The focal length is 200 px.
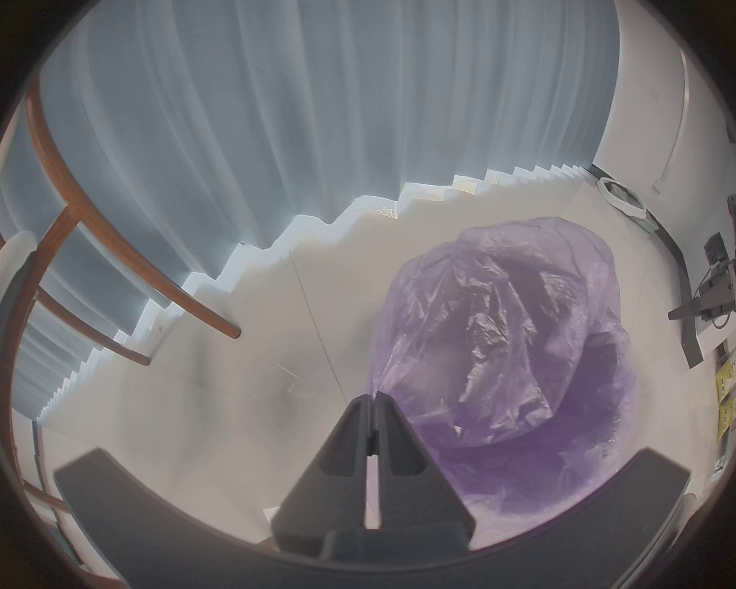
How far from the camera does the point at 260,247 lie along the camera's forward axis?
490 millimetres

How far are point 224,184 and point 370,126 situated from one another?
386mm

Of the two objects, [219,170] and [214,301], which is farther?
[214,301]

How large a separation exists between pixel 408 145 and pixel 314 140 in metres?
0.342

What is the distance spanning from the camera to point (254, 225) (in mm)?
432

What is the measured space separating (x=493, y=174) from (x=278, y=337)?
103.7 cm

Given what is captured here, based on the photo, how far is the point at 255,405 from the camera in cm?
31.7

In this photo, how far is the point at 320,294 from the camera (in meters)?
0.447

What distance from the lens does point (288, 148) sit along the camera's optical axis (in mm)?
389

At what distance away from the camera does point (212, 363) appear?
36.5cm

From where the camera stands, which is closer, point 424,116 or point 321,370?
point 321,370

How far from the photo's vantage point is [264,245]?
48.7 cm

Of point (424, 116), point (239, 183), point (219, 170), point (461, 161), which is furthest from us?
point (461, 161)

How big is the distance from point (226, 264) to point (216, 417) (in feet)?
1.407

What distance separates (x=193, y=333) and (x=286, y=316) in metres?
0.280

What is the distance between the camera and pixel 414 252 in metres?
0.499

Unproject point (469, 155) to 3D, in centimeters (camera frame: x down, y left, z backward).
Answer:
(-51.6, -37.5, -58.4)

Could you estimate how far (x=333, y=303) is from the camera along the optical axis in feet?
1.416

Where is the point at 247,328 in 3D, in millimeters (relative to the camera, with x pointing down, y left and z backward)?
(76, 277, -410)

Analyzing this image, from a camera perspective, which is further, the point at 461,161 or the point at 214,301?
the point at 461,161

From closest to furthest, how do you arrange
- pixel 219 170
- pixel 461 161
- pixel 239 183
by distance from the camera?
pixel 219 170
pixel 239 183
pixel 461 161

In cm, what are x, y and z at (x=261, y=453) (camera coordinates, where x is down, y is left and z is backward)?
(28.2, 19.0, -26.8)

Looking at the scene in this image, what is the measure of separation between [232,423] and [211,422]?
5.6 centimetres
